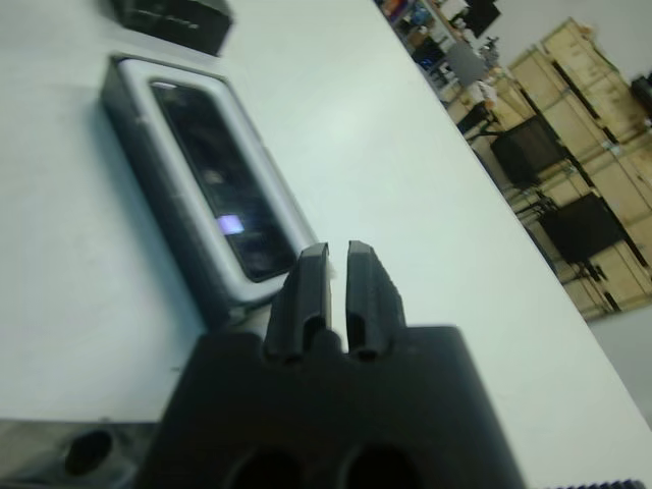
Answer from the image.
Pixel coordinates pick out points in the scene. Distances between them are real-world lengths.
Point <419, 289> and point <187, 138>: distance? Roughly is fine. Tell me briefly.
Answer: The Euclidean distance from point <419, 289> to point <187, 138> measures 17 cm.
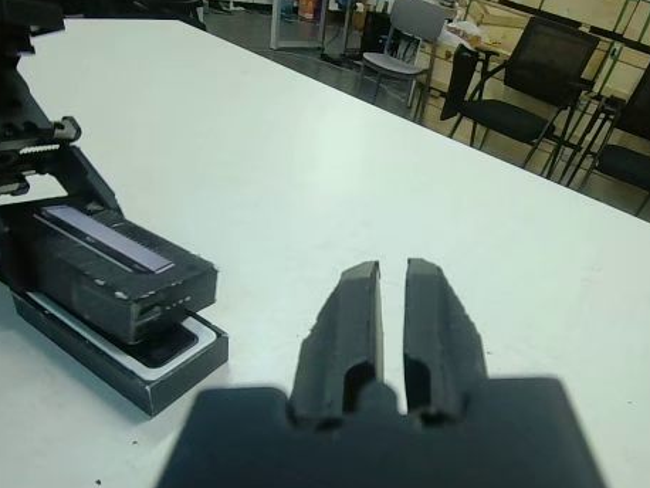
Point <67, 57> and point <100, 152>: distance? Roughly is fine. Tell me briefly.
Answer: The Euclidean distance from point <67, 57> to point <100, 152> measures 29 cm.
